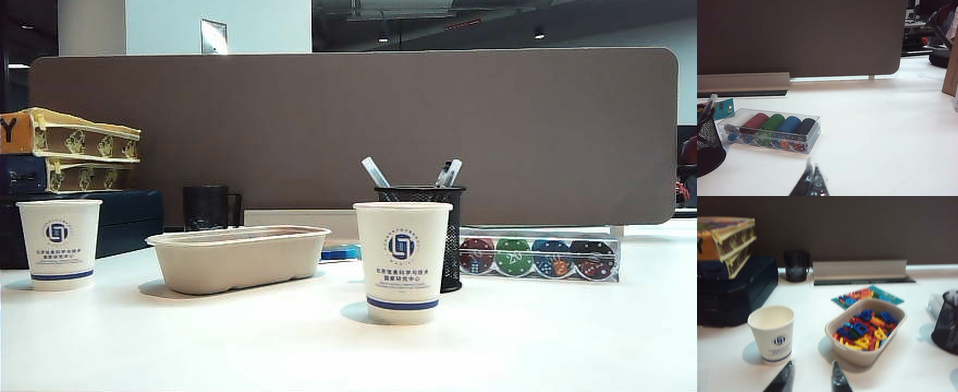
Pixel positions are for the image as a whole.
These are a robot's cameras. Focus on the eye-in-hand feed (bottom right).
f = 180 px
### Camera distance of the tray at column 838, row 332?
[A] 14.5 inches
[B] 28.5 inches
A

### What does the paper cup at column 773, row 334 measure across?
[A] 2.4 inches
[B] 1.3 inches
[C] 0.3 inches
[D] 0.7 inches
A

### What length does the paper cup at column 773, row 334 have?
[A] 3.8 inches
[B] 6.4 inches
A

### Compute the norm of the vector from the paper cup at column 773, row 334 to the tray at column 838, row 332.
[A] 5.2 inches
[B] 9.9 inches
[C] 2.7 inches
A

